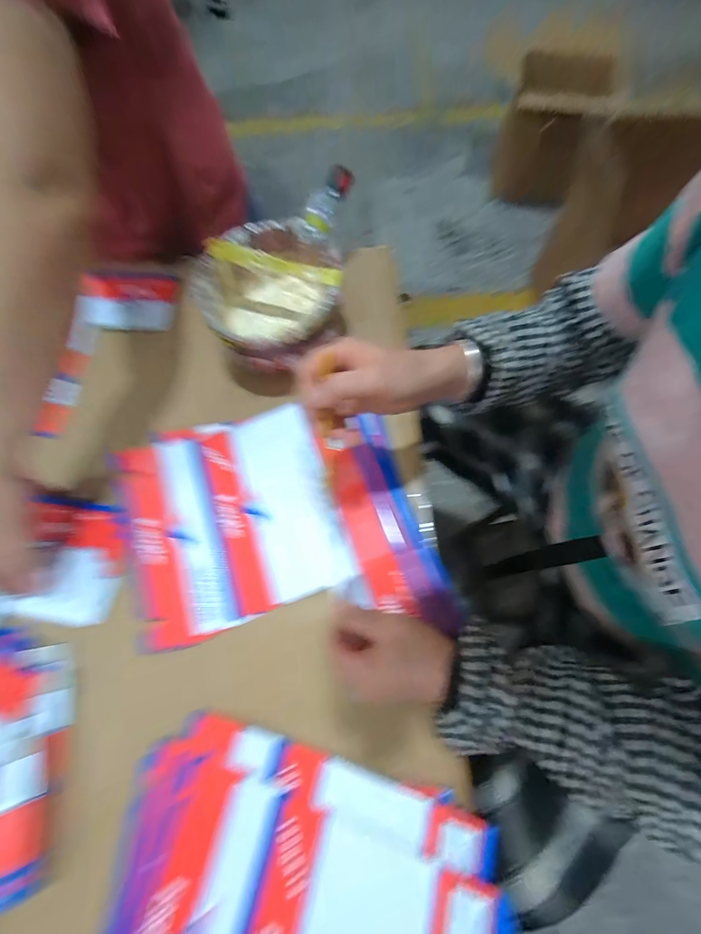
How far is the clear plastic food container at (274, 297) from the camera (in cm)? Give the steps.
Edges: (192, 294), (339, 294)
Physical size ~ 20.2 cm
Size in the image = 339 - 192 = 147 px
Focal length ~ 360 px
Distance = focal length * physical size / size in the image = 360 * 20.2 / 147 = 49.5 cm
